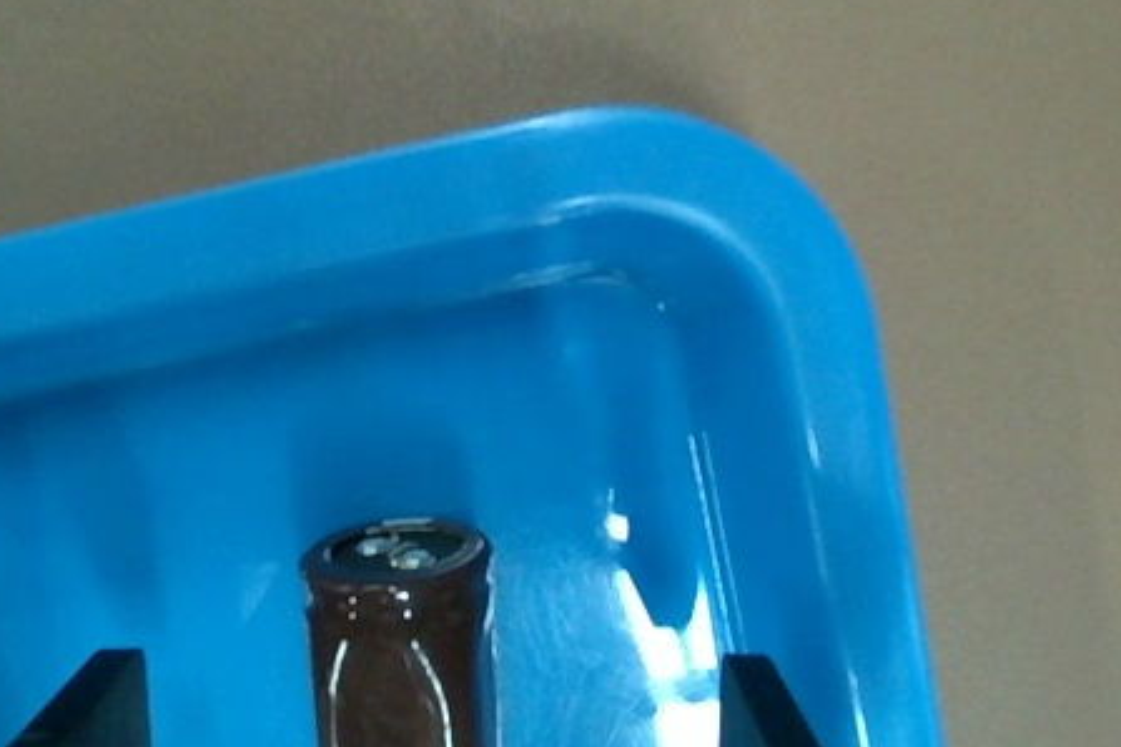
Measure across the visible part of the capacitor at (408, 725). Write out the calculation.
Physical size ≈ 2.7 cm
Edge pixels: (318, 731), (496, 721)
Size in pixels = √((496 - 318)² + (731 - 721)²) = 178 px
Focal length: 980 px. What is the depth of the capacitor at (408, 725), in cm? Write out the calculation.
Distance = focal length × physical size / size in pixels = 980 × 2.7 / 178 = 14.9 cm
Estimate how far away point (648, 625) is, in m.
0.170
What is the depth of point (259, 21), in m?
0.159
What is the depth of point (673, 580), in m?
0.169
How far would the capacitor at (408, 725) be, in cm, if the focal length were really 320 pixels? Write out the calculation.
Distance = focal length × physical size / size in pixels = 320 × 2.7 / 178 = 4.9 cm
